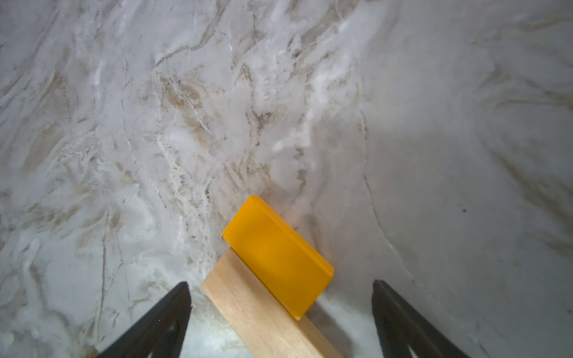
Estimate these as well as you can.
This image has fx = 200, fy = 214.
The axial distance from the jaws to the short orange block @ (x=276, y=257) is 1.4 centimeters.
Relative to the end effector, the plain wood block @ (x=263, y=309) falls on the left.
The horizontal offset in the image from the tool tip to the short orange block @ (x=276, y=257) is 0.4 centimeters left.
